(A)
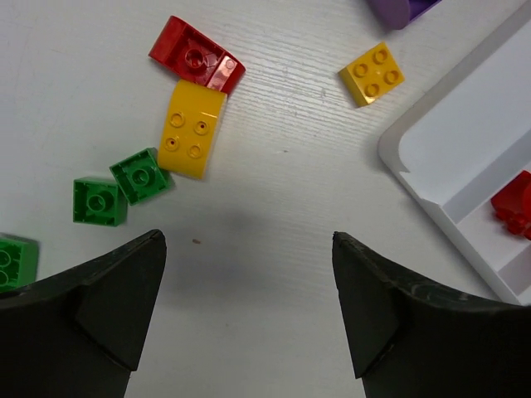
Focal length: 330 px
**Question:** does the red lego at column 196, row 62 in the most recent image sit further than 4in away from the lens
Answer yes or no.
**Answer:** Yes.

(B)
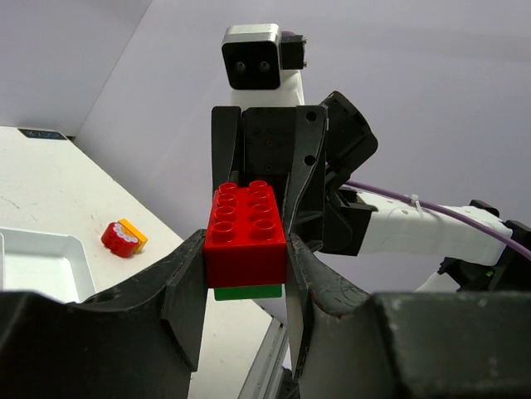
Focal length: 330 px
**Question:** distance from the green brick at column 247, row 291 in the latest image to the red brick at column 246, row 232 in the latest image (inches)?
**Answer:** 1.0in.

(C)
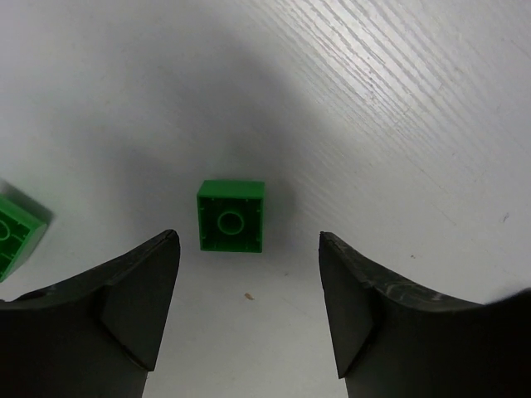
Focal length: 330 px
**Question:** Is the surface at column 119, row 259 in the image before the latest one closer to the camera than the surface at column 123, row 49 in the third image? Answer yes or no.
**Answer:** No.

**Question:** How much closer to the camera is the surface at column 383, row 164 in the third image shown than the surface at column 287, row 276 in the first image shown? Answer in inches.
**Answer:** 4.3in.

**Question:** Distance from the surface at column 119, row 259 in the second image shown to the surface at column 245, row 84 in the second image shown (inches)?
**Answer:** 17.6in.

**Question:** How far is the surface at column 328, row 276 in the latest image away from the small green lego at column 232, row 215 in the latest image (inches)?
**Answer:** 2.4in.

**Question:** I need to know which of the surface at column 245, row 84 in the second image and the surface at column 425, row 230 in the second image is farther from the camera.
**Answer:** The surface at column 425, row 230 in the second image.

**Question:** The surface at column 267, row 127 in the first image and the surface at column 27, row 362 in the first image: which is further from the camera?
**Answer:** The surface at column 267, row 127 in the first image.

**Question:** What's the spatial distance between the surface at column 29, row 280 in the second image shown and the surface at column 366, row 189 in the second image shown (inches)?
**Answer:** 17.8in.

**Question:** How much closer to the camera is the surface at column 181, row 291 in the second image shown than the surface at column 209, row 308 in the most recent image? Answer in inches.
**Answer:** 4.7in.

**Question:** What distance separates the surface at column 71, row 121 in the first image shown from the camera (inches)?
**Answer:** 9.6in.

